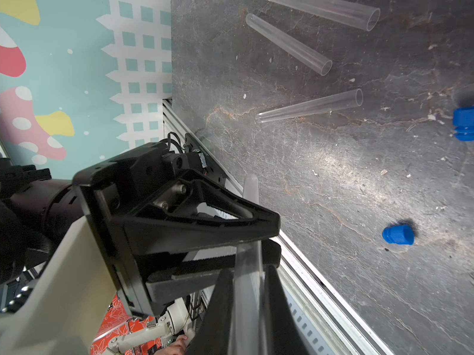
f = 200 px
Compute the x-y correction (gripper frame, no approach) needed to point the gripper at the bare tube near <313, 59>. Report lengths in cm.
right 7.4 cm, up 9.3 cm
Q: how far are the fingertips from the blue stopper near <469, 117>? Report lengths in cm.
17.6 cm
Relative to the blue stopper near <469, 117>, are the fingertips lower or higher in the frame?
lower
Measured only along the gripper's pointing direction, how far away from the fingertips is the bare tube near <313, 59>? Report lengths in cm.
18.0 cm
